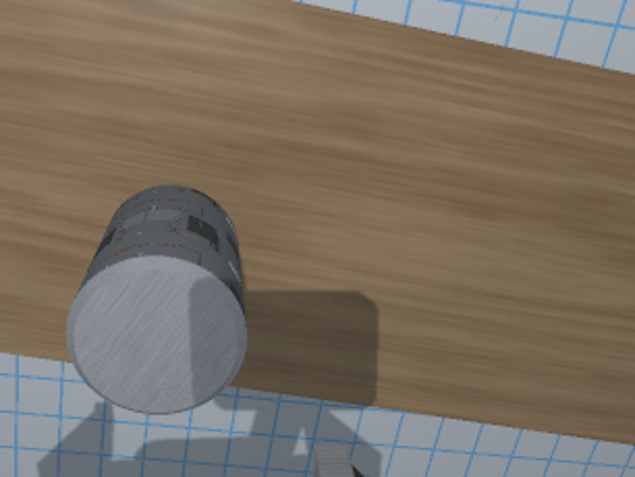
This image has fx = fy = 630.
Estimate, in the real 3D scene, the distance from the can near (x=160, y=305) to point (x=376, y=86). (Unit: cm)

About 16.9 cm

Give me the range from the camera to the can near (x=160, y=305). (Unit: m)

About 0.242 m

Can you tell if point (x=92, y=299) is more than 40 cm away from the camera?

No

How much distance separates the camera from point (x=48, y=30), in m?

About 0.300 m

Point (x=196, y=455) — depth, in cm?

About 40.5 cm

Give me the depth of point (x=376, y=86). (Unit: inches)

About 13.2 in

